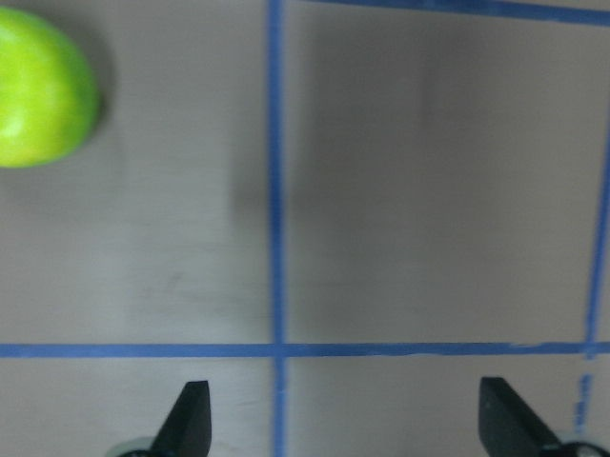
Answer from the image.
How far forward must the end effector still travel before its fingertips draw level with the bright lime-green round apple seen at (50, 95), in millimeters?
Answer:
97 millimeters
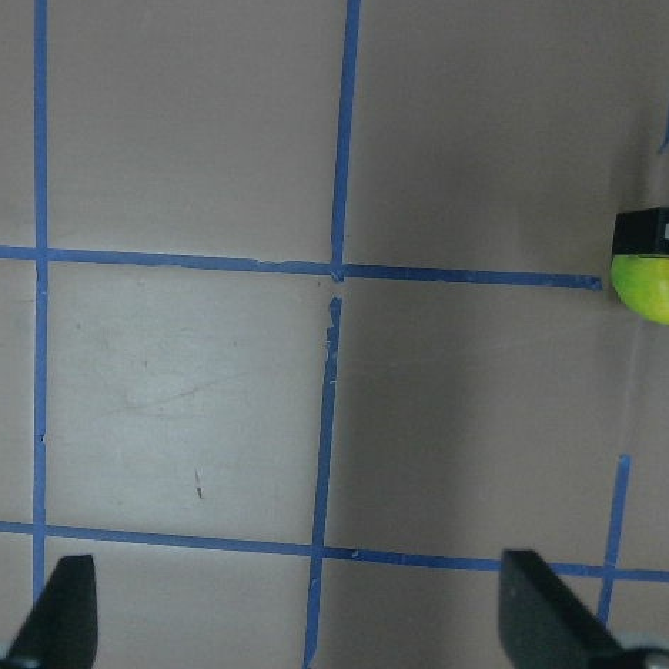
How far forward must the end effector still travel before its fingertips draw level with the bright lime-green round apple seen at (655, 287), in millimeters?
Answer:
310 millimeters
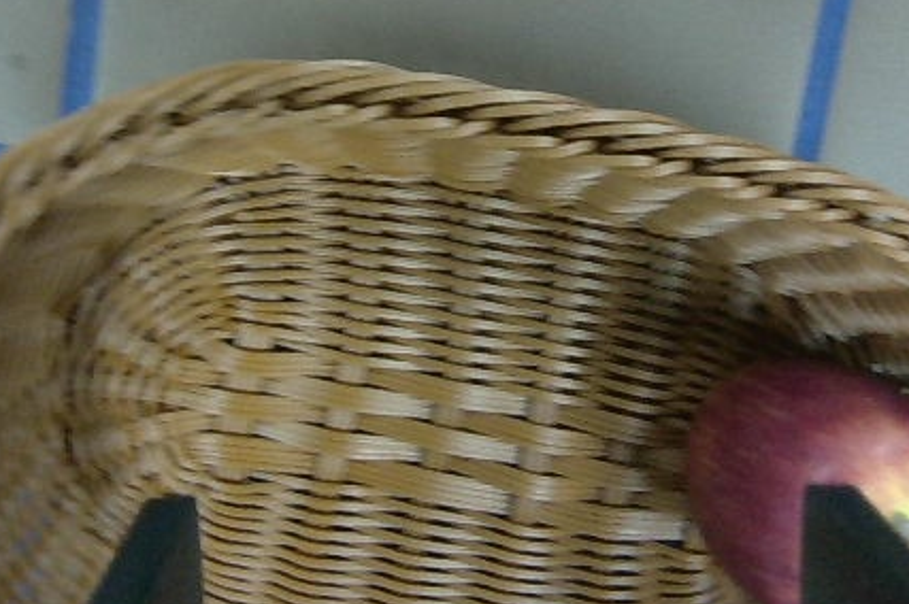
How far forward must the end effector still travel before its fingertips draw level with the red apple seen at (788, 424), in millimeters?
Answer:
117 millimeters
